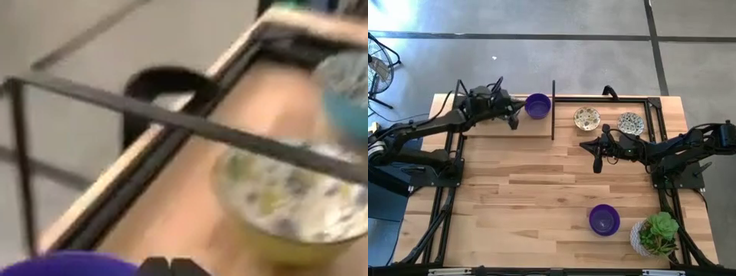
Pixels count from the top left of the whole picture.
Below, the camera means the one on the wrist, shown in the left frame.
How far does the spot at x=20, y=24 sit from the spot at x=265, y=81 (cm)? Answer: approximately 257.7 cm
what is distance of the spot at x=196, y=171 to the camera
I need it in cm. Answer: approximately 49.2 cm
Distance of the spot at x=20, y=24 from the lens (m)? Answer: approximately 2.965 m
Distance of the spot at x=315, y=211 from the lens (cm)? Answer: approximately 43.3 cm
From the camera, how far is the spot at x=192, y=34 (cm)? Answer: approximately 296.9 cm
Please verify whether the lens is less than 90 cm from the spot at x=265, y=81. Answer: yes
